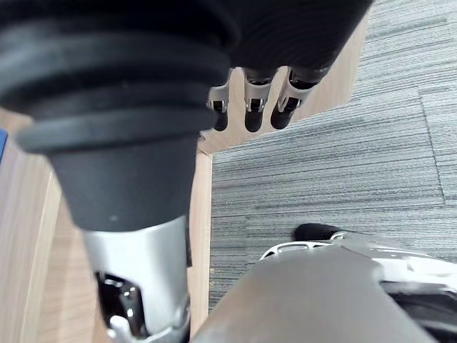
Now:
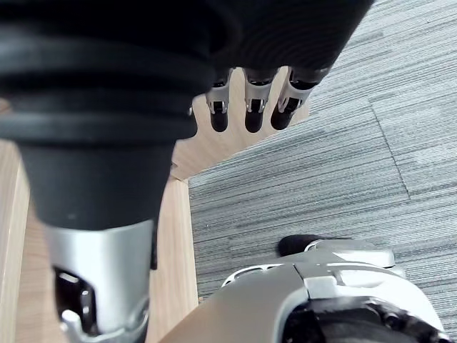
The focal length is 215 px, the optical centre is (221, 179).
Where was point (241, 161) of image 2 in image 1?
[270, 142]
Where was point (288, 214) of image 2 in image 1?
[310, 201]
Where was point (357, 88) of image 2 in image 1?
[408, 77]
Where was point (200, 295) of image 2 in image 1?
[211, 267]
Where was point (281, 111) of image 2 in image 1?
on the gripper
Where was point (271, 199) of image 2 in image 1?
[295, 185]
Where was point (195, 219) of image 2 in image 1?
[215, 194]
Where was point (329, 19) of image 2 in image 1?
on the gripper
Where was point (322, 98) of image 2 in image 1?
[367, 84]
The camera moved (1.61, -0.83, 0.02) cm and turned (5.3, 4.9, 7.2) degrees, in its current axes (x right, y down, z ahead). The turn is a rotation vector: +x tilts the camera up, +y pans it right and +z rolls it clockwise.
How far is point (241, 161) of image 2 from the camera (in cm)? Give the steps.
Match in image 1: (270, 142)
Lens distortion: small
Without the rotation = (270, 142) rotated by (-5.3, -4.9, -7.2) degrees = (247, 158)
Parallax in x = 247 - 241 = 6 px, too small to triangulate
Estimated depth: about 71.0 cm
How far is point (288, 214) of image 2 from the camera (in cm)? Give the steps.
Match in image 1: (310, 201)
Lens distortion: small
Without the rotation = (310, 201) rotated by (-5.3, -4.9, -7.2) degrees = (293, 210)
Parallax in x = 293 - 288 = 5 px, too small to triangulate
Estimated depth: about 61.0 cm
